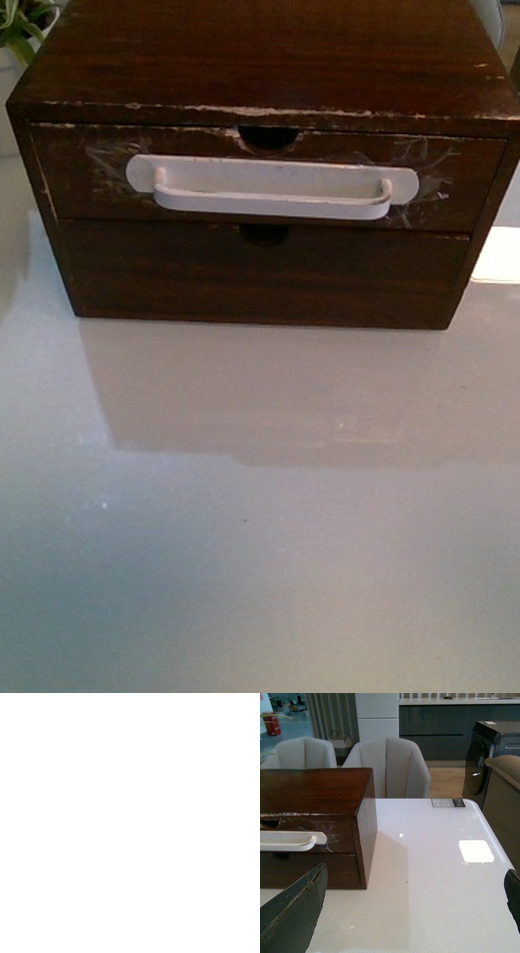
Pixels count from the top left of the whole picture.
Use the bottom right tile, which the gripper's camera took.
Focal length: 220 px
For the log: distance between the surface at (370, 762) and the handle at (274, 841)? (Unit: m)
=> 0.911 m.
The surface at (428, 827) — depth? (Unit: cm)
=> 75.9 cm.
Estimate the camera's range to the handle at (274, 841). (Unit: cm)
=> 43.7 cm.
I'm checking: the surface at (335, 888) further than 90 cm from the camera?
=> No.
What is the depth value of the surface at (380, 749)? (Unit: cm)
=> 123.7 cm.
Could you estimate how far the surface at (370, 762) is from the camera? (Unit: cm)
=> 125.3 cm.
